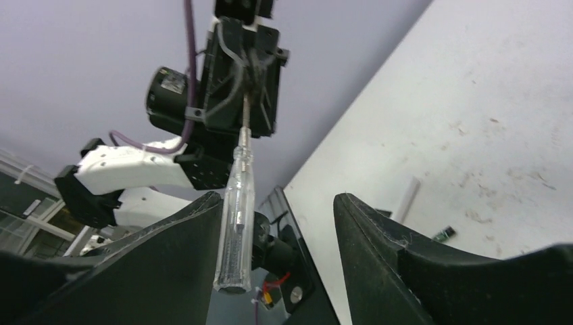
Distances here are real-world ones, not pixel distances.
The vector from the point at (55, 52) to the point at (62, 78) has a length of 5.3cm.
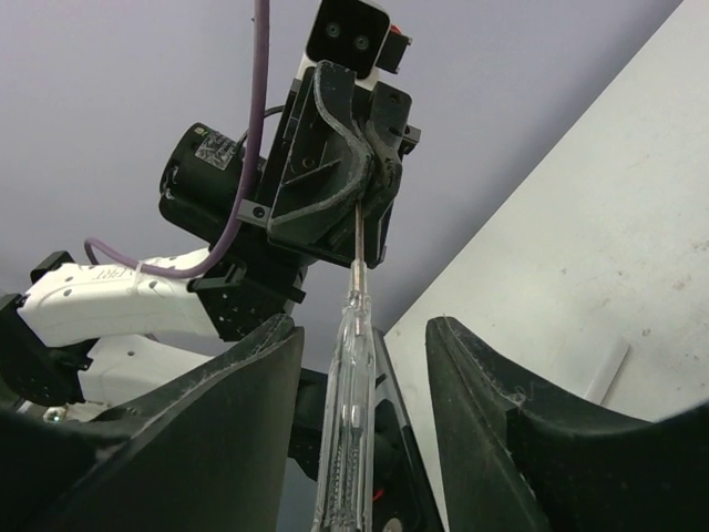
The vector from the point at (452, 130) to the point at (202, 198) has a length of 48.9cm.
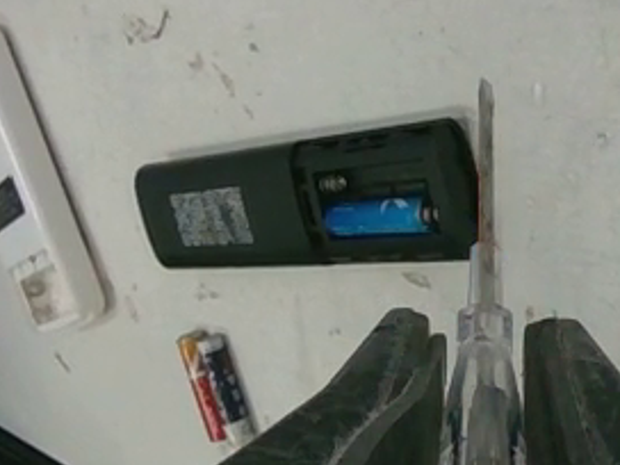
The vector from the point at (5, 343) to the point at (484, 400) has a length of 45.8cm.
